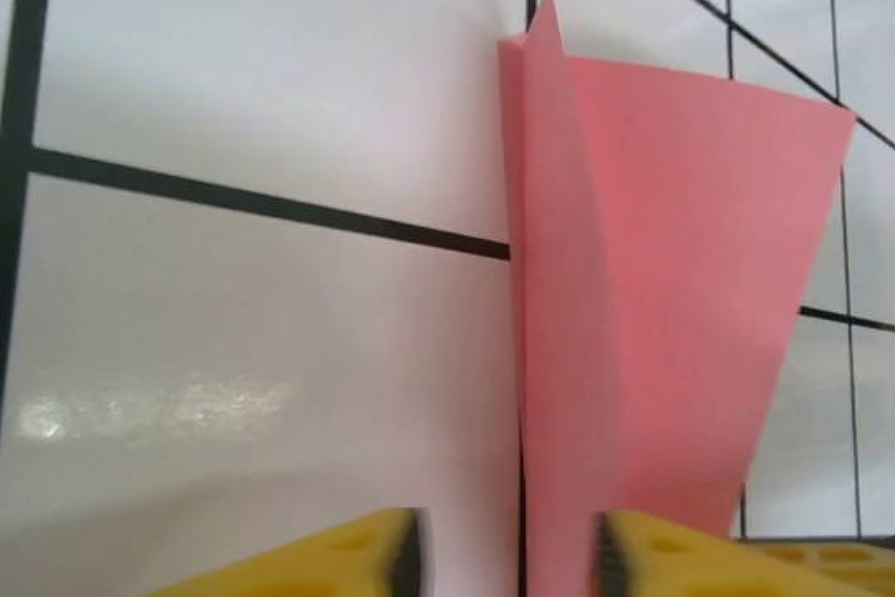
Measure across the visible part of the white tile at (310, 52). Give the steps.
Actual size ~ 8.8 cm
Edge pixels: (47, 30), (496, 69)
Size in the image = sqrt((496 - 47)**2 + (69 - 30)**2) = 451 px
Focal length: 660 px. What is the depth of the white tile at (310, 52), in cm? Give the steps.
Distance = focal length * actual size / size in the image = 660 * 8.8 / 451 = 12.9 cm
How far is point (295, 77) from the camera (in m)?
0.119
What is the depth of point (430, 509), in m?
0.132
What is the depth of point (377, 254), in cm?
12.8
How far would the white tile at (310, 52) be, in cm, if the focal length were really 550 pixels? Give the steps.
Distance = focal length * actual size / size in the image = 550 * 8.8 / 451 = 10.7 cm
